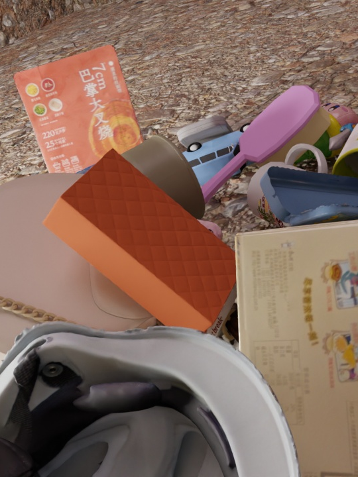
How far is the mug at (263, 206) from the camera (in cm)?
72.3
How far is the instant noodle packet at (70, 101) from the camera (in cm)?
96.5
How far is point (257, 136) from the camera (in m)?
0.82
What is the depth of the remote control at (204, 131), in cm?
94.9
